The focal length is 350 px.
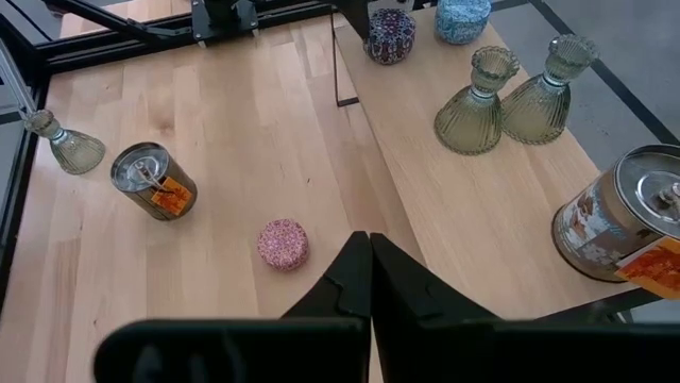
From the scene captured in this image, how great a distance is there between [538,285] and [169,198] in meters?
0.42

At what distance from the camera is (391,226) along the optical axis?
473 mm

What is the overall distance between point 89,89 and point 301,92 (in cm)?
39.9

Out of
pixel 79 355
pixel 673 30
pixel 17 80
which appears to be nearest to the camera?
pixel 79 355

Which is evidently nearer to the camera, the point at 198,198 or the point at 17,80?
the point at 198,198

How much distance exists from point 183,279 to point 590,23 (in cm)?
236.3

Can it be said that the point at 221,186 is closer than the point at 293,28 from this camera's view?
Yes

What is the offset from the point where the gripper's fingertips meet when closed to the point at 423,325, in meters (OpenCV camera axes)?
(0.004, 0.004, -0.052)

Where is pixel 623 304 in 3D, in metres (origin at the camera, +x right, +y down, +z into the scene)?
(0.233, 0.093, 0.276)

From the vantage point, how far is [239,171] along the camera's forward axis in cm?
53.0

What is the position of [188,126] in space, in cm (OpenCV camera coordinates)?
(-25.0, -10.9, 57.9)

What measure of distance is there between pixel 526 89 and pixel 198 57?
0.58 m

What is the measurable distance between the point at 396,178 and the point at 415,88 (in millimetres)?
123

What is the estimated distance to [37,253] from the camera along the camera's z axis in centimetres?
48.4

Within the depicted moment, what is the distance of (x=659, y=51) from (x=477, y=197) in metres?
2.18

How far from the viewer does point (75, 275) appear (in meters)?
0.47

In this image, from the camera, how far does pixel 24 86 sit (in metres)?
0.61

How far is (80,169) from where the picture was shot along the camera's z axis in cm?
54.2

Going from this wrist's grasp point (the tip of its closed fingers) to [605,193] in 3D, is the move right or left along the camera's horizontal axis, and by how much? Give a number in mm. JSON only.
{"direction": "right", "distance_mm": 179}

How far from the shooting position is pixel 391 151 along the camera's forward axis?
14.11 inches

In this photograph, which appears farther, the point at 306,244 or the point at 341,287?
the point at 306,244

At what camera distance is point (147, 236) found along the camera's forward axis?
486 mm

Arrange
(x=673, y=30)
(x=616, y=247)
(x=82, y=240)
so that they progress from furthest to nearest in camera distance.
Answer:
(x=673, y=30) > (x=82, y=240) > (x=616, y=247)

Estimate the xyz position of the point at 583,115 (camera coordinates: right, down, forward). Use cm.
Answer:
(113.3, -34.4, 156.0)

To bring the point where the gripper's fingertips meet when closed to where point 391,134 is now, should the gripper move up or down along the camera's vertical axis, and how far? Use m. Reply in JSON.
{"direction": "up", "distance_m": 0.078}

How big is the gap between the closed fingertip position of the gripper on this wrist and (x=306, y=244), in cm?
33.5

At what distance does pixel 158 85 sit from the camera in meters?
0.63
